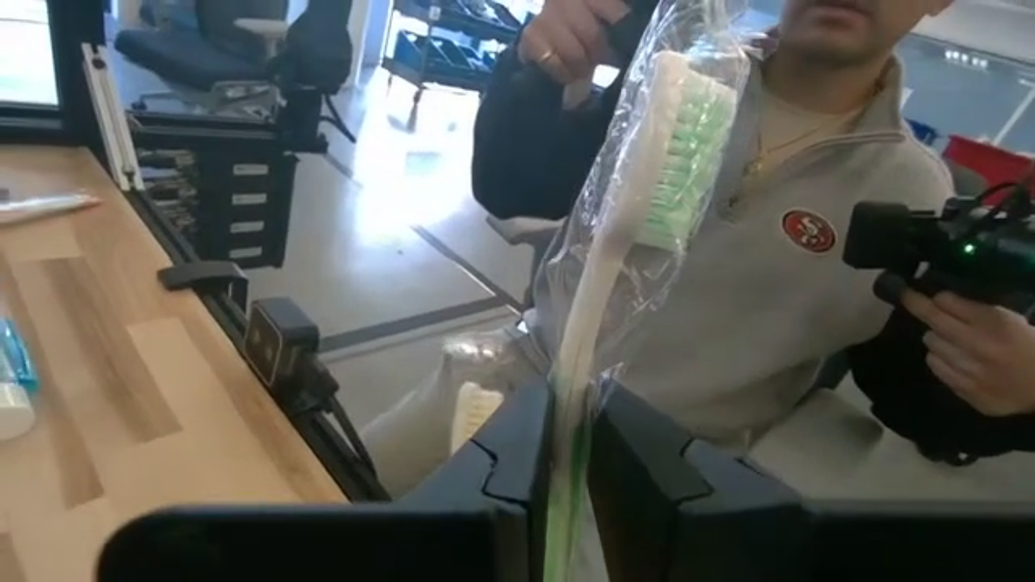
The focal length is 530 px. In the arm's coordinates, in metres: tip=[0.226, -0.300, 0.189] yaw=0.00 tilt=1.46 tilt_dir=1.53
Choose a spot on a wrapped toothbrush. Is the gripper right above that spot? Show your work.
Wrapped toothbrush: pixel (649, 146)
Going straight down, the gripper lands at: (569, 387)
Gap right in the picture: about -0.003 m
Gap up in the picture: about 0.003 m
Picture right, in the arm's axes = (cos(yaw), sin(yaw)) = (cos(0.00), sin(0.00)) = (1.000, 0.000)
Picture up, in the arm's axes = (-sin(yaw), cos(yaw)) = (0.000, 1.000)
Move = gap right * picture right + gap up * picture up = -0.003 * (1.000, 0.000) + 0.003 * (0.000, 1.000) = (-0.003, 0.003) m
New position = tip + move = (0.226, -0.300) + (-0.003, 0.003) = (0.223, -0.297) m
Distance to move = sqrt((-0.003)^2 + 0.003^2) = 0.004 m
Lined up (within 0.02 m)? 0.004 < 0.02, so yes
